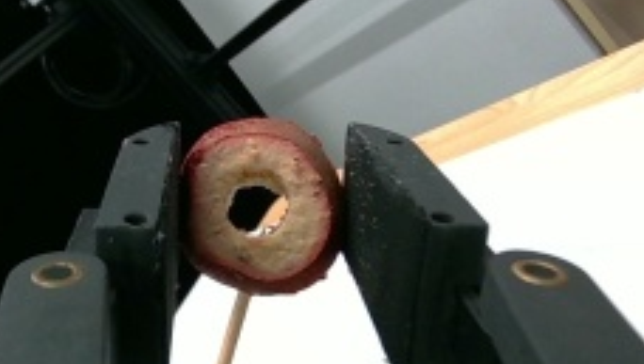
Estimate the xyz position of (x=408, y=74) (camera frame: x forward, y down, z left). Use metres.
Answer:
(1.649, -0.282, -0.217)

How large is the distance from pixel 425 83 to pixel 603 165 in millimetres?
1337

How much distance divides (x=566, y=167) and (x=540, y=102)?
0.12 meters

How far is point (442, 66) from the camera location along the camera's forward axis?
1.60 m

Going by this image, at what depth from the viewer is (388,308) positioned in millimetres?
90

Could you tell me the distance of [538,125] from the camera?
43.5 centimetres

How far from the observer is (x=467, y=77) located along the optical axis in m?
1.60

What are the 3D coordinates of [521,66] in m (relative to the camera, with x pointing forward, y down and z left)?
(1.534, -0.277, -0.461)

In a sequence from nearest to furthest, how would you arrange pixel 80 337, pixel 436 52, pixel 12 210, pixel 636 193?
1. pixel 80 337
2. pixel 636 193
3. pixel 12 210
4. pixel 436 52

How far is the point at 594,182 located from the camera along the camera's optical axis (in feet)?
1.10

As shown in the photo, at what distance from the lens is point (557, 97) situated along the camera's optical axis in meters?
0.45

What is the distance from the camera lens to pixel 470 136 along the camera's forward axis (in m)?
0.50

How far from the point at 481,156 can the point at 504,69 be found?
1.19 metres

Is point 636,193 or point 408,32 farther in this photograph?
point 408,32

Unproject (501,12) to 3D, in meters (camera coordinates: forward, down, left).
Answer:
(1.469, -0.390, -0.402)

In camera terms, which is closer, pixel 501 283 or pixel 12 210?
pixel 501 283

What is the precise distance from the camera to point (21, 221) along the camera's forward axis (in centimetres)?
129.7

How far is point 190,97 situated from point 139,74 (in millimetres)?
159

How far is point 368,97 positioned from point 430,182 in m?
1.67

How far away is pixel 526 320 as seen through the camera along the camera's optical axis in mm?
67

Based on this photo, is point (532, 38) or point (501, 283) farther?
point (532, 38)

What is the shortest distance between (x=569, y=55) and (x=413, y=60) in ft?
1.15

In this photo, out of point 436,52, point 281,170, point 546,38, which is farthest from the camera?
point 436,52
